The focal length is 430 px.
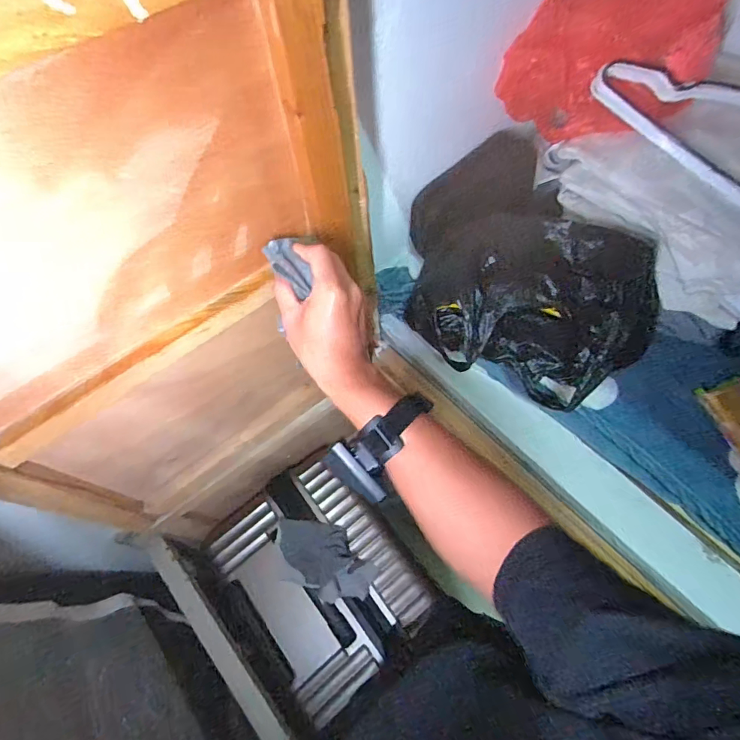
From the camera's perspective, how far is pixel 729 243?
46.7 centimetres

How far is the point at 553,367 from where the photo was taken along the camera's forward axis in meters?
0.53

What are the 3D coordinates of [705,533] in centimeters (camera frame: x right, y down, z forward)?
(39.2, 19.2, 50.8)

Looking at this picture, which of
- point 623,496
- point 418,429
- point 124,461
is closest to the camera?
point 418,429

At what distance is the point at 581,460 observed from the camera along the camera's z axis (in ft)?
1.89

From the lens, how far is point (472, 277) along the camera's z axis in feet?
1.87

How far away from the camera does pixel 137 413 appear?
0.47 meters

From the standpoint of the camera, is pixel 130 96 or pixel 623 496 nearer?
pixel 130 96

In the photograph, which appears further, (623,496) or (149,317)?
(623,496)

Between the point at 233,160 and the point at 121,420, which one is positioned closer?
the point at 233,160

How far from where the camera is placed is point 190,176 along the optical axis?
31.4cm

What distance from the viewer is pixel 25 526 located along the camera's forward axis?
552 millimetres

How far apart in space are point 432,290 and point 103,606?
0.63m

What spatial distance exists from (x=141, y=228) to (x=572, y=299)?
18.64 inches

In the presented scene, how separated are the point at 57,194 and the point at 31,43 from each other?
0.306ft

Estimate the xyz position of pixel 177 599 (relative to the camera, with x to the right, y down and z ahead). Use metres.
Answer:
(-0.291, 0.347, 0.656)

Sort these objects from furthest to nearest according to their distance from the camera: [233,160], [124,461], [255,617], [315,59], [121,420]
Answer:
[255,617], [124,461], [121,420], [233,160], [315,59]

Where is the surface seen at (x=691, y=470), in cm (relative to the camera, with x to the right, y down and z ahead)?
(37.5, 11.8, 50.6)

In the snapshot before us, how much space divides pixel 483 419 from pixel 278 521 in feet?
1.32

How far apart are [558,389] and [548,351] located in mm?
69

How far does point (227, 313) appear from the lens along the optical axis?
42.3 centimetres

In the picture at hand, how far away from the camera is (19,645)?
1.532 feet

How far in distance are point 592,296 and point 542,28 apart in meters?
0.32
